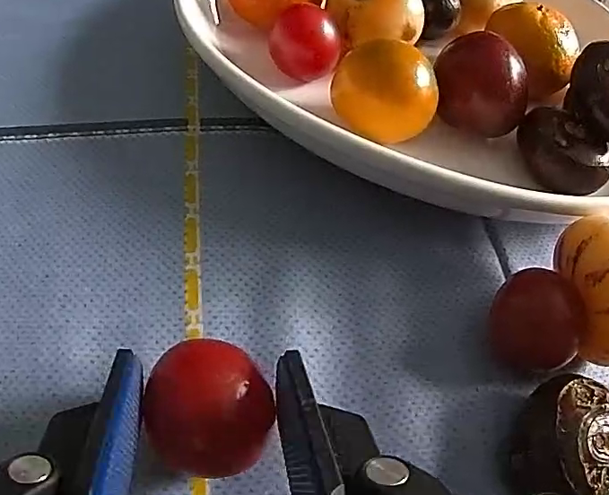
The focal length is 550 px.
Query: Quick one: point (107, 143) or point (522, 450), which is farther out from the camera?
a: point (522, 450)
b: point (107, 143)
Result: b
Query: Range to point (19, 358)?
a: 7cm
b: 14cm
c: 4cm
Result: b
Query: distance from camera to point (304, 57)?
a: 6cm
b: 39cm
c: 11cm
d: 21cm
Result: d
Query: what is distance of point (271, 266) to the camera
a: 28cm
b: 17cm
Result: b
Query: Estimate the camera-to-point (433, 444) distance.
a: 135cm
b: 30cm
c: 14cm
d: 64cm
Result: c
